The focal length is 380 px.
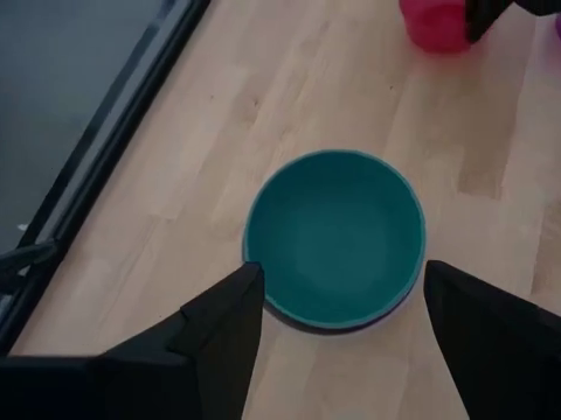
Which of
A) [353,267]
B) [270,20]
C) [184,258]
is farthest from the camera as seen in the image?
[270,20]

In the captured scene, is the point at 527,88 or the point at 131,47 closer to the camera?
the point at 527,88

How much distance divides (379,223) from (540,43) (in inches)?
12.42

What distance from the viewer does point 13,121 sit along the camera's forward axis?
1.925 metres

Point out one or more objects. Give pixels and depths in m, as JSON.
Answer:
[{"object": "teal bowl", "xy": [334, 237], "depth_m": 0.349}]

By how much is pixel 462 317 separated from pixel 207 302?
57 millimetres

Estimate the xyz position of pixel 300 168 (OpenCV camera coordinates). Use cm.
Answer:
(1.9, -3.7, 34.2)

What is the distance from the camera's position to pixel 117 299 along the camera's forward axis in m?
0.456

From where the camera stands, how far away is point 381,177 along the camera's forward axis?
329 millimetres

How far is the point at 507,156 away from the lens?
382 millimetres

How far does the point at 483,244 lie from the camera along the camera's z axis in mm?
356

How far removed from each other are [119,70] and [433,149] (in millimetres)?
1809

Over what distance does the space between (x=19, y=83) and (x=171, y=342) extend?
2.443 metres

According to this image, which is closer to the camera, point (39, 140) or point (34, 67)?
point (39, 140)

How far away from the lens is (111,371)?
38 mm

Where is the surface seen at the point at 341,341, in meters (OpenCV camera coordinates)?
(0.060, 0.128, 0.363)

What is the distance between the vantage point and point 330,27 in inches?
20.70

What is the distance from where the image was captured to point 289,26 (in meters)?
0.549
